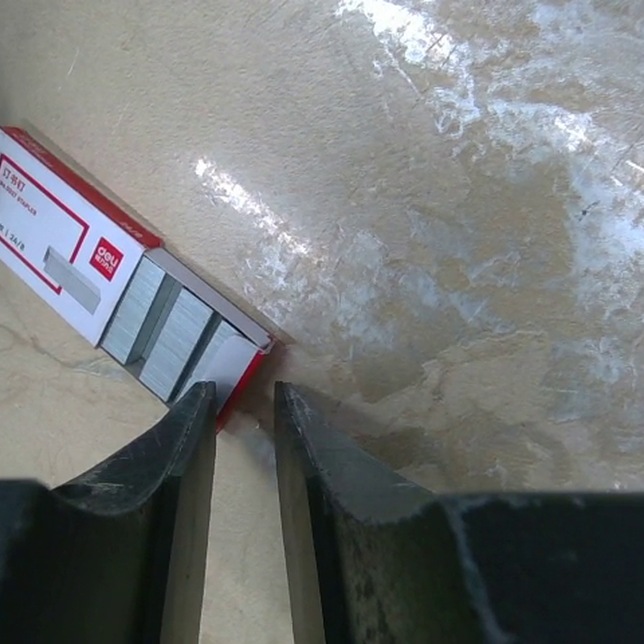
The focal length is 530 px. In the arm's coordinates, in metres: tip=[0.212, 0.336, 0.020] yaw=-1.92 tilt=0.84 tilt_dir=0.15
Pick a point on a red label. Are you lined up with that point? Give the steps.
Red label: pixel (108, 255)
Spot straight below the gripper: (246, 391)
Error right in the image ≈ -0.043 m
Error up in the image ≈ 0.037 m
Image right, in the arm's axes = (cos(yaw), sin(yaw)) = (cos(-1.92), sin(-1.92)) = (-0.342, -0.940)
Image up, in the arm's axes = (-sin(yaw), cos(yaw)) = (0.940, -0.342)
Move = error right × image right + error up × image up = -0.043 × (-0.342, -0.940) + 0.037 × (0.940, -0.342) = (0.049, 0.028) m
Target = tip + move = (0.212, 0.336) + (0.049, 0.028) = (0.261, 0.364) m
Length of the move = √(0.049² + 0.028²) = 0.056 m
Lined up (within 0.02 m)? 0.056 ≥ 0.02, so no
